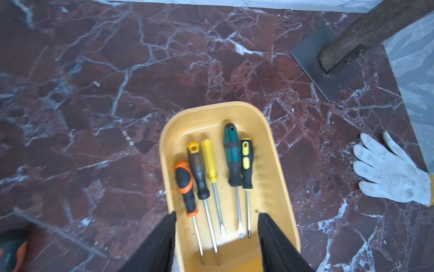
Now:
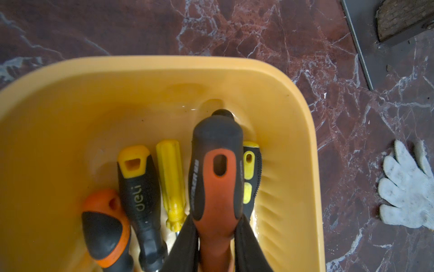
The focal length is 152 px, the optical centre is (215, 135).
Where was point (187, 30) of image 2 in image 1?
[210, 91]
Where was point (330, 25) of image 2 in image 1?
[288, 71]
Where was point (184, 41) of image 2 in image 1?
[209, 96]
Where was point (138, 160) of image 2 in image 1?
[195, 146]
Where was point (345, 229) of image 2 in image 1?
[329, 197]
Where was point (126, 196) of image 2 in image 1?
[192, 160]
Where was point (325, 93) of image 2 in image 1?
[292, 108]
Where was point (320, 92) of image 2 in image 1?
[289, 109]
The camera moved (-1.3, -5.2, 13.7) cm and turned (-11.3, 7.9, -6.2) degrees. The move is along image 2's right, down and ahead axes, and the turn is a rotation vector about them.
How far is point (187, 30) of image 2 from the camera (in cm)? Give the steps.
Match in image 1: (210, 91)
Lens distortion: small, but non-square pixels can throw off triangulation
Estimated depth ≈ 13.6 cm
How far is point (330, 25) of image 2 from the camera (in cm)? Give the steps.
Match in image 1: (288, 71)
Lens distortion: small, but non-square pixels can throw off triangulation
Estimated depth ≈ 19.7 cm
